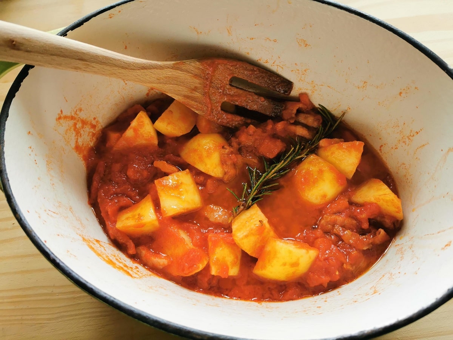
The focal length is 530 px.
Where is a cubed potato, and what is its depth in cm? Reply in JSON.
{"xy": [284, 260], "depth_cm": 31.7}
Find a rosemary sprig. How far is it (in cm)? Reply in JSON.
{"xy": [281, 164], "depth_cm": 34.8}
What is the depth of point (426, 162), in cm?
33.3
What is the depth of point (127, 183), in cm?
35.0
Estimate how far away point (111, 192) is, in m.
0.345
